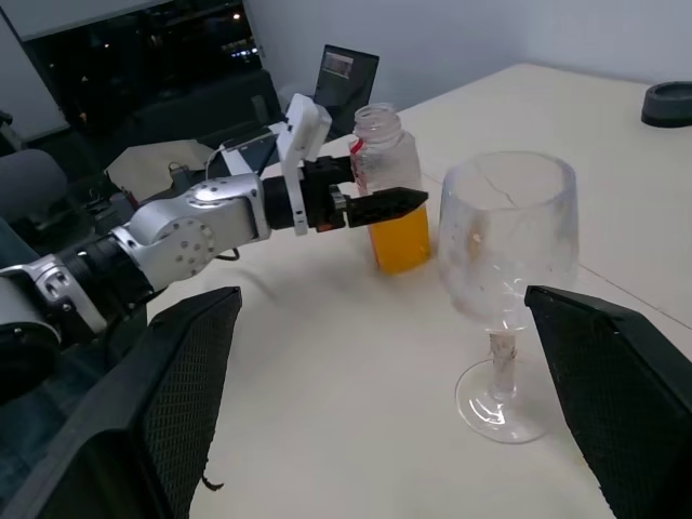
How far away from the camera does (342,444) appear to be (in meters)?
0.298

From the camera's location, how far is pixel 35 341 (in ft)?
0.899

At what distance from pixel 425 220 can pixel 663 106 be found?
375mm

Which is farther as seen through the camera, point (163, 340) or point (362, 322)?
point (362, 322)

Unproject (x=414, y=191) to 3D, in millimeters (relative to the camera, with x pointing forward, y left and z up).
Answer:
(377, -66, 62)

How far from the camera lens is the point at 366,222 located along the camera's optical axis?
0.377m

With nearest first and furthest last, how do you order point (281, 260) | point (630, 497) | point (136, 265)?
point (630, 497) < point (136, 265) < point (281, 260)

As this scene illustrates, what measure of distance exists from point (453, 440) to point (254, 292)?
0.835 feet

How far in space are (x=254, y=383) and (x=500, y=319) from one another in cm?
22.0

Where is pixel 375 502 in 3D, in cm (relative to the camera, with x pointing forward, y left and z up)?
(26.2, -2.2, -14.8)

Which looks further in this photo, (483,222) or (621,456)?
(483,222)

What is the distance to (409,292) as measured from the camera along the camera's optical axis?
1.318 ft

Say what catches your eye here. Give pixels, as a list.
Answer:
- glass (508, 270)

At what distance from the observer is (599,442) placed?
0.247 ft

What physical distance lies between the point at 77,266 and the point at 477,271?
10.88 inches

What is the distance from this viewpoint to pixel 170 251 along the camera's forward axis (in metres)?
0.334

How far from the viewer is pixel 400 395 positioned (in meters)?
0.318

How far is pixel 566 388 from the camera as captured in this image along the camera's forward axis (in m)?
0.087
